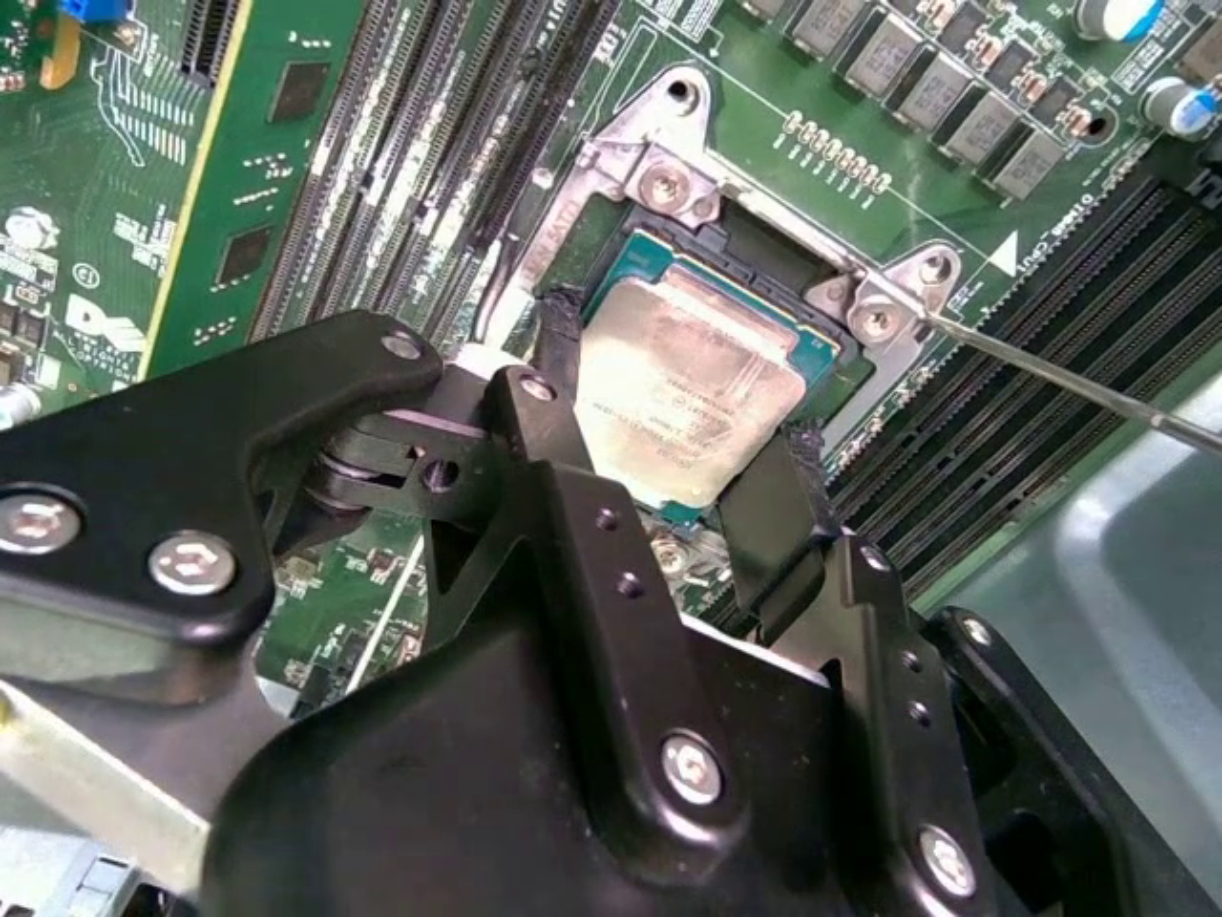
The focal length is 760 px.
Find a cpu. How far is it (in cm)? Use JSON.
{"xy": [692, 392], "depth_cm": 14.5}
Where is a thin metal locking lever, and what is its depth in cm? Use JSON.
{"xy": [1066, 377], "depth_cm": 10.7}
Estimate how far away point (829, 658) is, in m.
0.099
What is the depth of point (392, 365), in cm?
10.0
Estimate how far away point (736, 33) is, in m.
0.119
